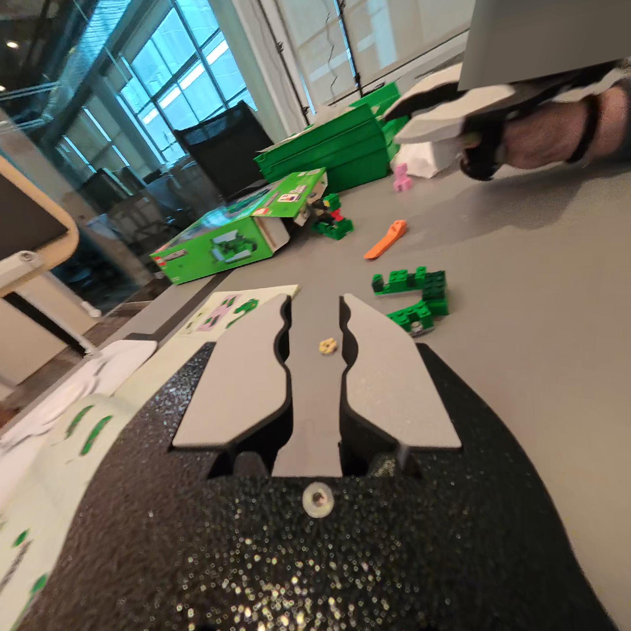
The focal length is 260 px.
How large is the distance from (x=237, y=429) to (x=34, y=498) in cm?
30.6

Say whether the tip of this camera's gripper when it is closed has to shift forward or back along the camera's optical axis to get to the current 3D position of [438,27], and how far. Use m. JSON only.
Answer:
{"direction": "forward", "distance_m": 2.732}

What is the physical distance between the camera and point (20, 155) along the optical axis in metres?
2.730

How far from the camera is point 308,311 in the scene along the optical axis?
0.951 ft

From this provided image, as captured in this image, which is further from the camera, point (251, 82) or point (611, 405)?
point (251, 82)

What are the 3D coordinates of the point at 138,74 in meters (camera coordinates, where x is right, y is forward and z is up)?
(-2.805, 4.203, 3.822)

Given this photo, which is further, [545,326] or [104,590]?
[545,326]

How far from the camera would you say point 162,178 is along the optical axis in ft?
11.277

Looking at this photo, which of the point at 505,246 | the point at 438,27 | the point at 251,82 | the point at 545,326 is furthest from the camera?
the point at 251,82

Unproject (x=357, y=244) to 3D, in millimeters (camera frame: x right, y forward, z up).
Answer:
(58, 363, 97)

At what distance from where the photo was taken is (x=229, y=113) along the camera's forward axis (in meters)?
1.304

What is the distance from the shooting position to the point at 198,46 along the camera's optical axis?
3742 millimetres

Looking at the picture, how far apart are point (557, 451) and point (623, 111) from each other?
30.2cm

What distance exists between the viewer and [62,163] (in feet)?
11.641

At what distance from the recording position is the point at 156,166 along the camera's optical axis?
15.515 ft

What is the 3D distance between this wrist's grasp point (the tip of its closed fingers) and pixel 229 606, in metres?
0.118

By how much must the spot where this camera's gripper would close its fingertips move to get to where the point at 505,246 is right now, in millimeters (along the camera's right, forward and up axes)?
(169, 93, 52)

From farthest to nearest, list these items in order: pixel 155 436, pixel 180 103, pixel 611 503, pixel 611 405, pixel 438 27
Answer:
pixel 180 103, pixel 438 27, pixel 611 405, pixel 611 503, pixel 155 436

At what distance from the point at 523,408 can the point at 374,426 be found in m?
0.121

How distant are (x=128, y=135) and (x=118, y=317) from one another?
11.845 feet

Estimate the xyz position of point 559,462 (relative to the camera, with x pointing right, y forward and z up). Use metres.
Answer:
(0.109, 0.119, -0.066)

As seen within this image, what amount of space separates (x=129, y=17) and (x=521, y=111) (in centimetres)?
564.7

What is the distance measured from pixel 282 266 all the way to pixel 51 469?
33.3cm

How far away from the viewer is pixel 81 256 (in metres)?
3.119

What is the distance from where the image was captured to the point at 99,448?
0.716ft

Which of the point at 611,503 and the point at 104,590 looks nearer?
the point at 104,590

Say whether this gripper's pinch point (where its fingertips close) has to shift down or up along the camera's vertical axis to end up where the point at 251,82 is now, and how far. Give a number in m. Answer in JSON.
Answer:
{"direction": "up", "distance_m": 3.193}
